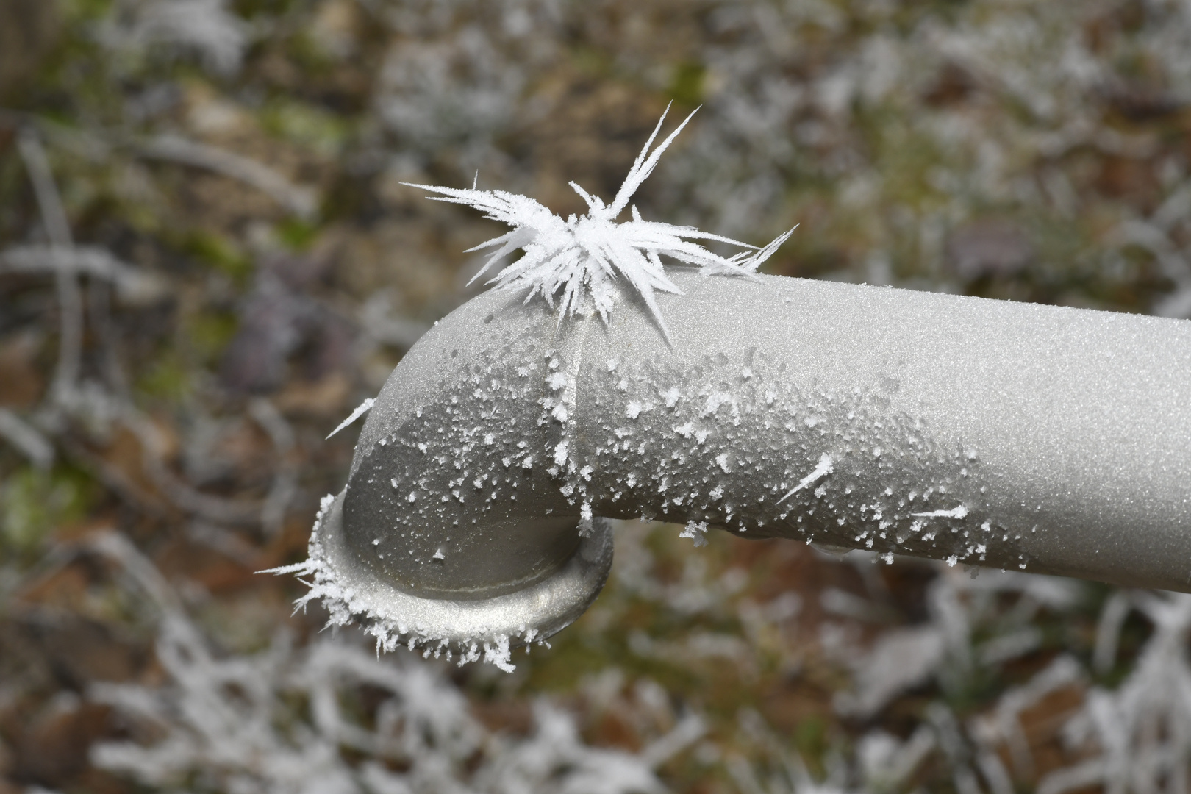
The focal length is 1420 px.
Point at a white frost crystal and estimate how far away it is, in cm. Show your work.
Pixel: (597, 244)
Endpoints: (422, 187), (772, 251)
Size in pixels = sqrt((772 - 422)^2 + (251 - 187)^2) = 356 px
True size ≈ 5.1 cm
Distance = focal length * true size / size in pixels = 1420 * 5.1 / 356 = 20.3 cm
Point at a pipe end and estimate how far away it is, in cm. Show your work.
Pixel: (449, 614)
Endpoints: (268, 572), (587, 605)
Size in pixels = sqrt((587 - 268)^2 + (605 - 572)^2) = 321 px
True size ≈ 5.0 cm
Distance = focal length * true size / size in pixels = 1420 * 5.0 / 321 = 22.1 cm
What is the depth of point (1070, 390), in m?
0.183
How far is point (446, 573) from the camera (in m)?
0.221
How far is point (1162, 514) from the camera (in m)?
0.182
